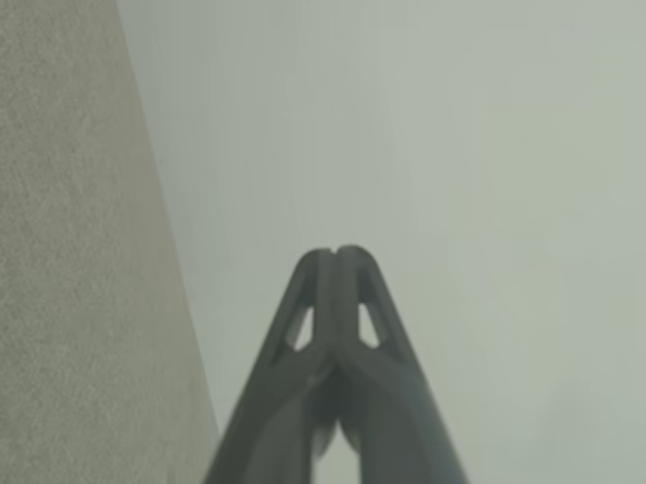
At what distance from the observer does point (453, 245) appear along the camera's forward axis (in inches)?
28.19

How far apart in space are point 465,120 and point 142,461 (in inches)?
17.79

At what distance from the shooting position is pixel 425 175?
26.47 inches

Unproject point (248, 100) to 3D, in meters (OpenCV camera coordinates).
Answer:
(-0.077, -0.147, 0.639)

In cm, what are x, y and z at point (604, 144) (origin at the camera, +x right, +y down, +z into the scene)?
(29.6, -10.3, 62.6)

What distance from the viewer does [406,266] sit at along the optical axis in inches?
29.39

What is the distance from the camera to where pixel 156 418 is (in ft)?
1.186

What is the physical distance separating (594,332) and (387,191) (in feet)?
1.004

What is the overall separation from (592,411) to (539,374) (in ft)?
0.313

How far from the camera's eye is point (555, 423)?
2.613 feet

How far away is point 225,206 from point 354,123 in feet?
0.616

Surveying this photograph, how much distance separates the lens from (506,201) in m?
0.678

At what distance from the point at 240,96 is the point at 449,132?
0.220m

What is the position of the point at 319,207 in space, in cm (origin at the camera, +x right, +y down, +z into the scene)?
(-0.5, -4.0, 71.5)

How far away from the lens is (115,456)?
12.27 inches

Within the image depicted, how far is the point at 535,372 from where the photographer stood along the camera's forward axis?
763mm

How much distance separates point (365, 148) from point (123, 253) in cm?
38.6

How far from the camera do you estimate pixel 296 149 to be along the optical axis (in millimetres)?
670
